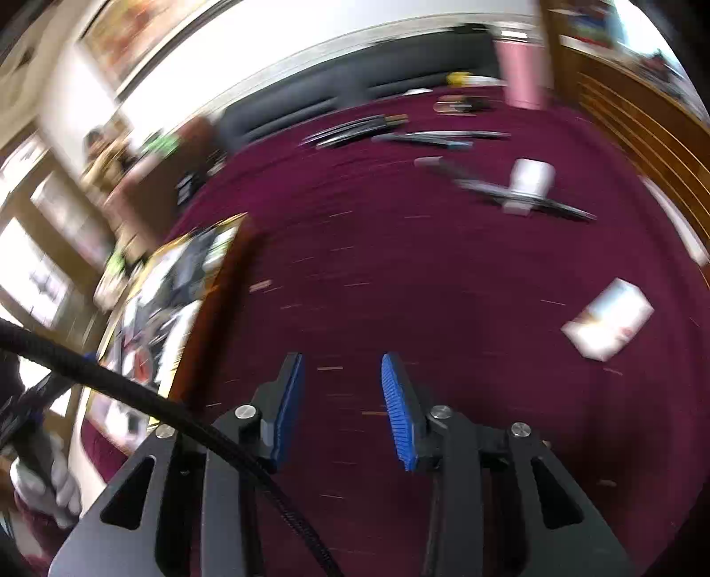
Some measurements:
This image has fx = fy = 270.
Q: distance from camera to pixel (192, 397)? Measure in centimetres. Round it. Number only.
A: 23
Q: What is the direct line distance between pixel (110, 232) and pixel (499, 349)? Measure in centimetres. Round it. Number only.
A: 354
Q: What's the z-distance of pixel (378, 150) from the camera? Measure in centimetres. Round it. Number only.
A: 38
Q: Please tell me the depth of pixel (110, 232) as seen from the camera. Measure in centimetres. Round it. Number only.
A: 226
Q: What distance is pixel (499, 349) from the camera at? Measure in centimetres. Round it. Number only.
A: 16
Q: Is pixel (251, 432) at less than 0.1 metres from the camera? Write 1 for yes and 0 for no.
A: 1
